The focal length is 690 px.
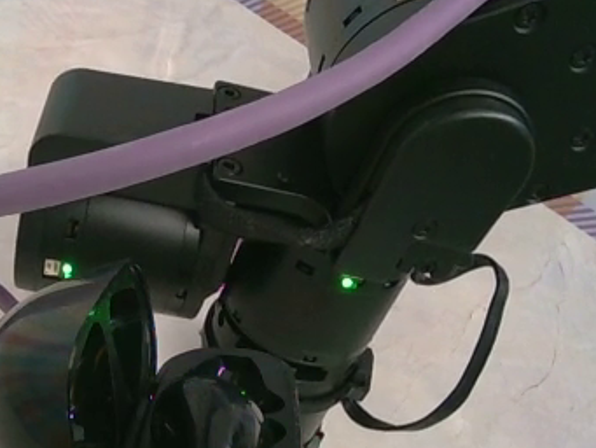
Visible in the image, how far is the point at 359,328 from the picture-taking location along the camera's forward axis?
0.22 meters

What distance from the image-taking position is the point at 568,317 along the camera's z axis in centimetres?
58.0

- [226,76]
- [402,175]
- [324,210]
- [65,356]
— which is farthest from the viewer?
[226,76]

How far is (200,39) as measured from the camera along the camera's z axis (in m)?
0.72

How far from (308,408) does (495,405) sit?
10.82 inches

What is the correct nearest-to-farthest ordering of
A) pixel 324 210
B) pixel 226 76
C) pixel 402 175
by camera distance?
pixel 402 175
pixel 324 210
pixel 226 76

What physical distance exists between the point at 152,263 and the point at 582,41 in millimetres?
120

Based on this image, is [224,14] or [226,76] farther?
[224,14]

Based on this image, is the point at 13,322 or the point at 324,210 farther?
the point at 324,210

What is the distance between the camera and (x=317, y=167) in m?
0.20

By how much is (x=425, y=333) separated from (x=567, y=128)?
1.153ft

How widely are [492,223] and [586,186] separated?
29mm

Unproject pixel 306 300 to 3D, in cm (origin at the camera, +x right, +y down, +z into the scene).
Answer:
(0.2, 2.4, 21.2)

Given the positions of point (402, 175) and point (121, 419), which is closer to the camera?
point (121, 419)

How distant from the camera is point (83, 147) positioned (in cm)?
17.8

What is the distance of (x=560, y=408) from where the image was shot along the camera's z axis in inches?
19.63

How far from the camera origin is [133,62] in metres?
0.65

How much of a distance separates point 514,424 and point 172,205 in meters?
0.36

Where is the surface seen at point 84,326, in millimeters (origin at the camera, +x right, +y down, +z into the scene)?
(-23, 11, 71)

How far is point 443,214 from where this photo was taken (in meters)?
0.17

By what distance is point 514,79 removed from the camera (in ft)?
0.53

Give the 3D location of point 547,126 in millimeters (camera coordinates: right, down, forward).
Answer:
(58, -22, 171)

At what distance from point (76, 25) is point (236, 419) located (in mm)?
661
